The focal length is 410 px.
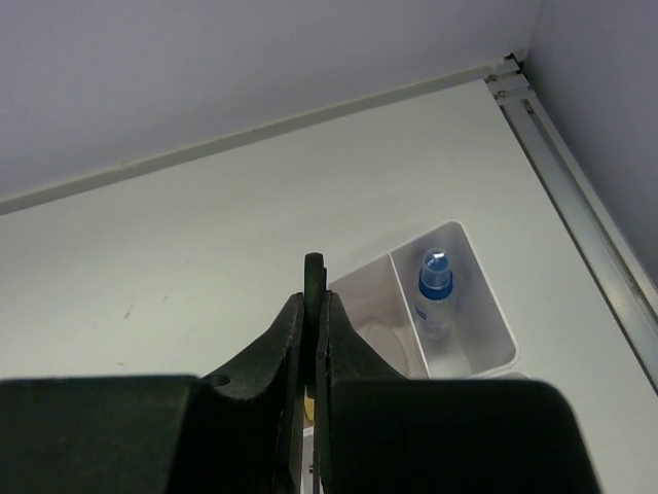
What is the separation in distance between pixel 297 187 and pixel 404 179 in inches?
4.73

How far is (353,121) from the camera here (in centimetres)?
49.6

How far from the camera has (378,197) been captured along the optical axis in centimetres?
43.9

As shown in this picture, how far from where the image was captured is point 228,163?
1.641 ft

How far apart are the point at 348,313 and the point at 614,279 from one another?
250mm

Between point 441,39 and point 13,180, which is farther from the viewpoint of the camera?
point 13,180

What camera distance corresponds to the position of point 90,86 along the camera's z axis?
1.474ft

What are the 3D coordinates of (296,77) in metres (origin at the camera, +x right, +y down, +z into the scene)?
(-0.042, -0.209, 0.491)

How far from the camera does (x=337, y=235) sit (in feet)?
1.400

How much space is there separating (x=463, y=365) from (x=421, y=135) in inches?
10.30

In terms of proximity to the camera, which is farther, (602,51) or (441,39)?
(441,39)

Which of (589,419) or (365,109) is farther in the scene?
(365,109)

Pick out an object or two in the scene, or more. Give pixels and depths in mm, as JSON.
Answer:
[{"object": "blue-capped white tube", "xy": [435, 293], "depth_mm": 272}]

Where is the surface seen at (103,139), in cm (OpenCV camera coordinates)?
(-29.1, -14.1, 51.4)

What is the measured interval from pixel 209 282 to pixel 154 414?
413mm

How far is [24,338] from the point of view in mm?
437

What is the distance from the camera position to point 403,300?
266mm

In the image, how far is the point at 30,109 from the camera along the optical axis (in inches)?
18.06
